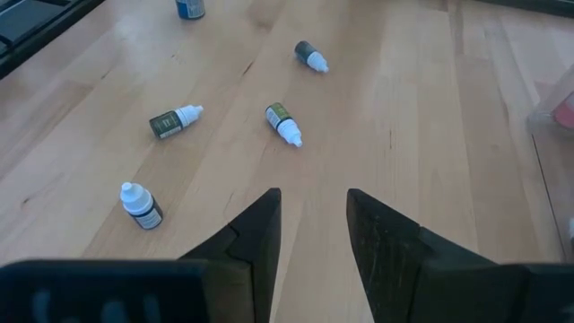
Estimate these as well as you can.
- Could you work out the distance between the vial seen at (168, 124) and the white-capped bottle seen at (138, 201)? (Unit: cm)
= 8.9
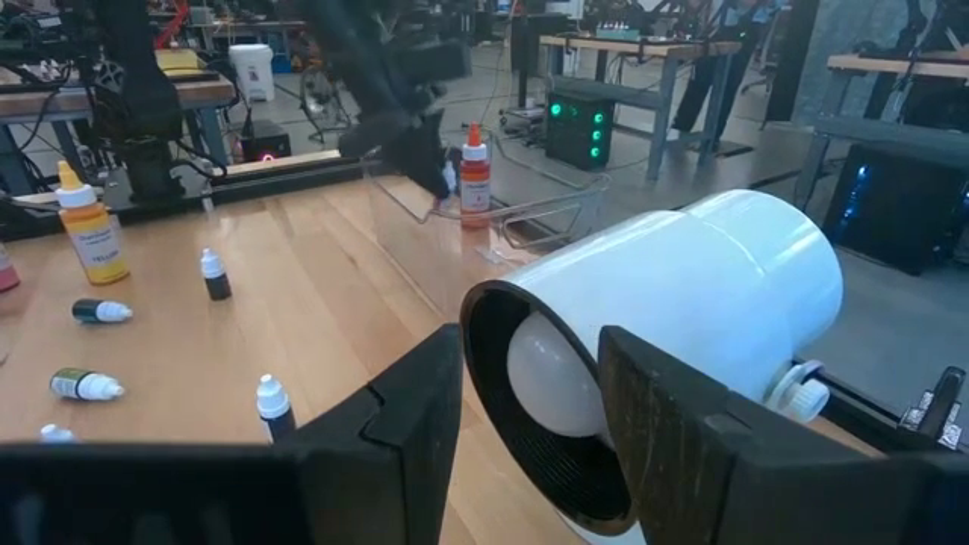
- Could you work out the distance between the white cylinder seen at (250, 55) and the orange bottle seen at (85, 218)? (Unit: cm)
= 372.6
